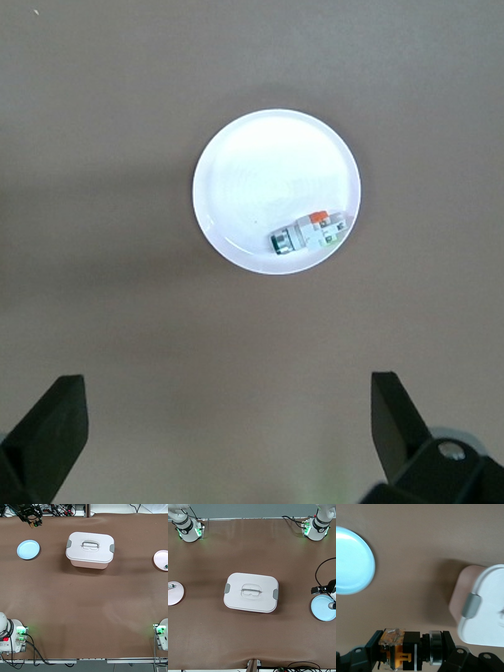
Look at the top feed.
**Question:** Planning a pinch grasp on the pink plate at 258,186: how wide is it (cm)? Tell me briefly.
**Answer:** Edge to edge, the pink plate at 258,186 spans 18.3 cm.

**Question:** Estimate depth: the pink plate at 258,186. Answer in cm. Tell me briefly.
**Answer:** The pink plate at 258,186 lies at roughly 53.8 cm from the camera.

